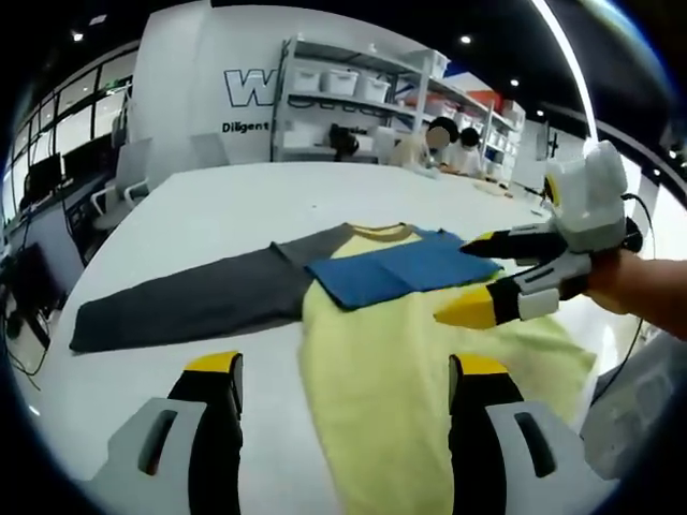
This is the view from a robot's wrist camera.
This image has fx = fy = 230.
Operator: depth check: the point at (391, 130) beyond the point at (329, 203)? Return a boolean.
Robot: True
Operator: Is the point at (477, 363) nearer to the camera than the point at (316, 63), or the other way round?
Robot: The point at (477, 363)
Operator: When you look at this photo, can you tell me which of the two, the point at (181, 310) or the point at (465, 120), is positioned farther away from the camera that took it?
Robot: The point at (465, 120)
Operator: Please tell me the depth of the point at (354, 162) as seen from the camera. Report lengths in feet.
Robot: About 7.3 feet
